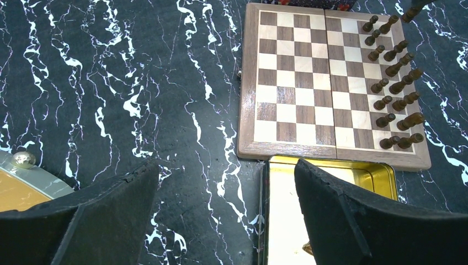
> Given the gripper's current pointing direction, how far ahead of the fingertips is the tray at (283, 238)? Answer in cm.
1.7 centimeters
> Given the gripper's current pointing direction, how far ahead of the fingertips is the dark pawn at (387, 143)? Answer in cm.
13.0 centimeters
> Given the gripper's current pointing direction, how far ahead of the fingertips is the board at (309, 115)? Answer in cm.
17.3 centimeters
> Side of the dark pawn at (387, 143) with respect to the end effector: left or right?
Right
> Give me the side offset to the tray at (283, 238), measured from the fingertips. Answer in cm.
7.6 centimeters right
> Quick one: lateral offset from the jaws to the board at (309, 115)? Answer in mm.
124 millimeters right
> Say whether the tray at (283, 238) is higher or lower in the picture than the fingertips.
Lower
